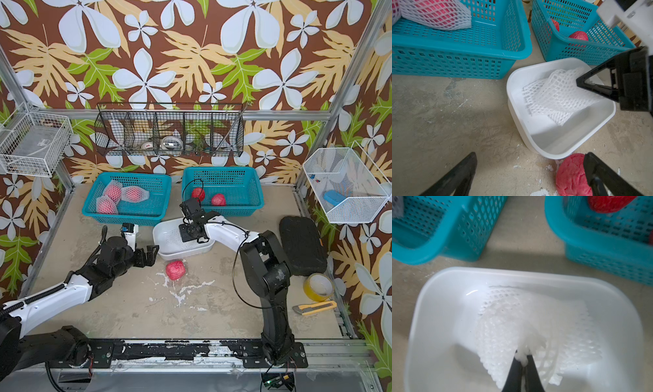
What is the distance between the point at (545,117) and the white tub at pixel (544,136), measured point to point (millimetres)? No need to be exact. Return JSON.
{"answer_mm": 38}

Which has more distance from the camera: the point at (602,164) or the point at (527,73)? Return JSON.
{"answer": "point at (527,73)"}

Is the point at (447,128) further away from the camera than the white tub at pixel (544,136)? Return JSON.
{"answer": false}

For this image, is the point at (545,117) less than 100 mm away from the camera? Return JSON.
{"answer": false}

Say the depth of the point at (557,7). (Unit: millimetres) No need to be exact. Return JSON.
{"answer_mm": 409}

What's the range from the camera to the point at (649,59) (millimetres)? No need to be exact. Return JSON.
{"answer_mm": 118}

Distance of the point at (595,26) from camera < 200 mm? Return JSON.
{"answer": false}

